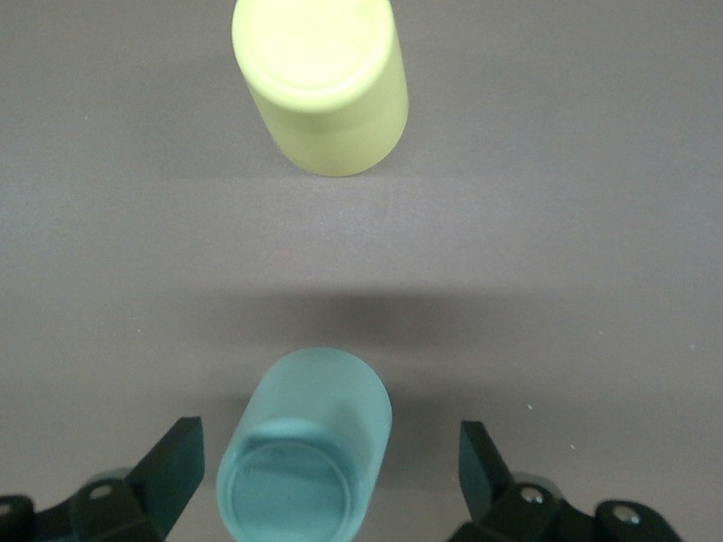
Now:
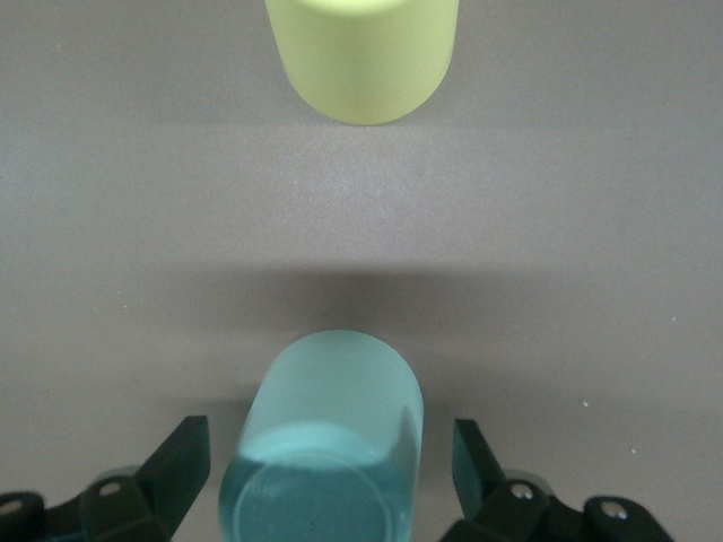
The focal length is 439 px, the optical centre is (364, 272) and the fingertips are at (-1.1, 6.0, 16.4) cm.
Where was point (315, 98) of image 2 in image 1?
[295, 157]
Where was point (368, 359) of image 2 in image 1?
[343, 372]
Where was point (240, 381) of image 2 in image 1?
[236, 391]
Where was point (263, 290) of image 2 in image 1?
[255, 314]
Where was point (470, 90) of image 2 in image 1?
[423, 146]
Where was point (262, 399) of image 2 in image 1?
[252, 404]
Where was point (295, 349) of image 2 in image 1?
[282, 363]
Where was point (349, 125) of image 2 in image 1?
[324, 177]
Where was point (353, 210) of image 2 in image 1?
[328, 246]
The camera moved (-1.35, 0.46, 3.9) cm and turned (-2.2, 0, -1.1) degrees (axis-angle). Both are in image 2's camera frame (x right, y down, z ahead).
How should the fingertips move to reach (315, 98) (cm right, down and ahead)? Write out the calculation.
Same point in image 1: (295, 157)
Lens distortion: small
With the camera's turn undone = (295, 157) rotated by (2.2, 0, 1.1) degrees = (297, 137)
Disparity in y = 137 - 98 = 39 px
Pixels from centre = 137 - 272 = -135 px
Depth = (focal length · move down - pixels from centre · move ahead) / disparity = (439 · 0.46 - (-135) · 3.9) / 39 = (201.94 - (-526.5)) / 39 = 728.44 / 39 = 18.7 cm
Right of the camera = (x - centre x) · depth / focal length = (315 - 364) · 18.7 / 439 = -2.1 cm
Down from the camera = (y - centre y) · depth / focal length = (98 - 272) · 18.7 / 439 = -7.4 cm
Offset = (right, down, depth) - fingertips = (-2.1, -7.4, 18.7) - (-1.1, 6.0, 16.4) = (-1.0, -13.4, 2.3) cm
Between the fingers? no
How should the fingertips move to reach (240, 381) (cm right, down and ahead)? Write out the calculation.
Same point in image 1: (236, 391)
Lens distortion: small, but the point shifts too little to triangulate reliably
Depth by eye ≈ 20.4 cm
Right of the camera = (x - centre x) · depth / focal length = (240 - 364) · 20.4 / 439 = -5.8 cm
Down from the camera = (y - centre y) · depth / focal length = (381 - 272) · 20.4 / 439 = 5.1 cm
Offset = (right, down, depth) - fingertips = (-5.8, 5.1, 20.4) - (-1.1, 6.0, 16.4) = (-4.7, -0.9, 4.0) cm
Between the fingers? no
